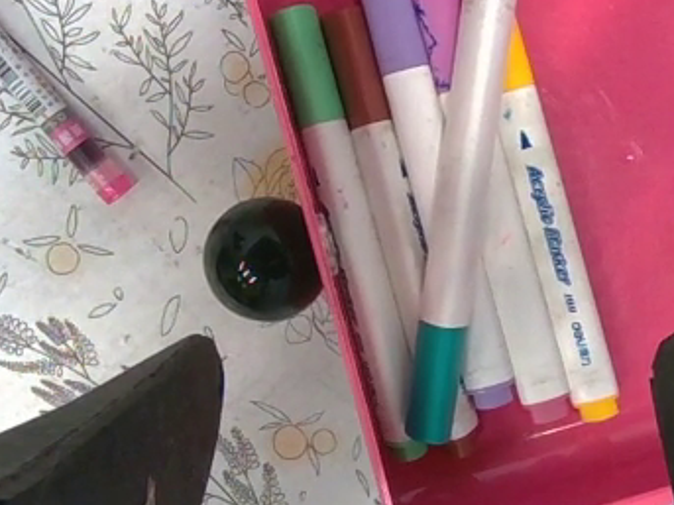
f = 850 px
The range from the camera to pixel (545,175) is 21.8 centimetres.
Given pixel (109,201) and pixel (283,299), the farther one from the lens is pixel (109,201).
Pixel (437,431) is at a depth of 21.3 centimetres.
